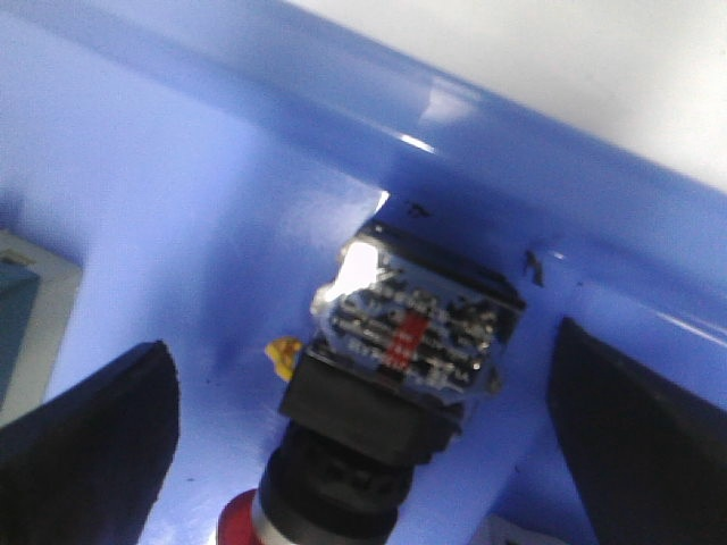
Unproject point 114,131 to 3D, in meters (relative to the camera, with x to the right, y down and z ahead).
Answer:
(-0.060, -0.028, 0.134)

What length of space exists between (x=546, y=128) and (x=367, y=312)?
0.044 m

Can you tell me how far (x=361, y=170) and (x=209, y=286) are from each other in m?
0.048

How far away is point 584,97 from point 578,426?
69mm

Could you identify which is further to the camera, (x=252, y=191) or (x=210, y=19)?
(x=252, y=191)

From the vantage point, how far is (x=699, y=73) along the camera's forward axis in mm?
118

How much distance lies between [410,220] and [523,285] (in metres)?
0.029

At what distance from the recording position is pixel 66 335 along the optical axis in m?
0.144

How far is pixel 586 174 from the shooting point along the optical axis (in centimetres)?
9.4

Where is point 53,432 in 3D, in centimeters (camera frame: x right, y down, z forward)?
(-3.9, 2.3, 7.1)

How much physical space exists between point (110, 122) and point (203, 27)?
48mm

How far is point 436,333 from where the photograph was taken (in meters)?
0.100

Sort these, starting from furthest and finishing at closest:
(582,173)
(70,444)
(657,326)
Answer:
(657,326), (582,173), (70,444)

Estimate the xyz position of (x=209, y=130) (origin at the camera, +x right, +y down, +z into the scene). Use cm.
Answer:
(-3.6, -2.7, 13.0)

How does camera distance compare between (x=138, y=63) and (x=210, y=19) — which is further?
(x=138, y=63)

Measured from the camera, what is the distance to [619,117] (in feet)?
0.397

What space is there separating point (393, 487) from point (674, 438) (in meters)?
0.053

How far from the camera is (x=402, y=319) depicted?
0.100 m

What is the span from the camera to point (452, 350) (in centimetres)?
10.0

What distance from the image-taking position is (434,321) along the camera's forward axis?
0.100 metres

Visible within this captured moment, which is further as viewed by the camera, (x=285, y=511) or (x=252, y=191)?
(x=252, y=191)

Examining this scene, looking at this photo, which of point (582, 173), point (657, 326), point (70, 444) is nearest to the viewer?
point (70, 444)

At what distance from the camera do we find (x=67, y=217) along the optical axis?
139 mm
